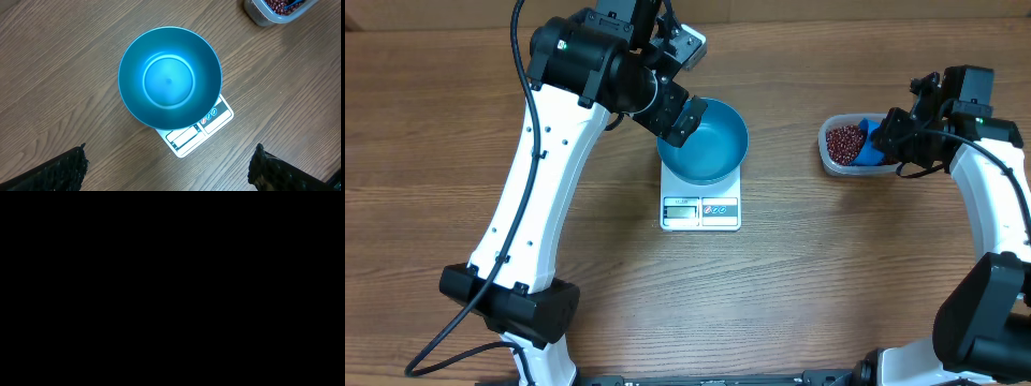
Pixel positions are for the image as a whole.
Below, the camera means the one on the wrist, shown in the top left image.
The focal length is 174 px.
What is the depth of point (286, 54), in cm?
39.6
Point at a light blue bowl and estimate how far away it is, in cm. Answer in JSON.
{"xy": [169, 77], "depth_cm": 34.2}
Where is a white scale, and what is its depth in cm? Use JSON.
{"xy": [195, 133], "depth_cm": 36.4}
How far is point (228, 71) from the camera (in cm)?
38.7
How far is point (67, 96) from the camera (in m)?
0.366
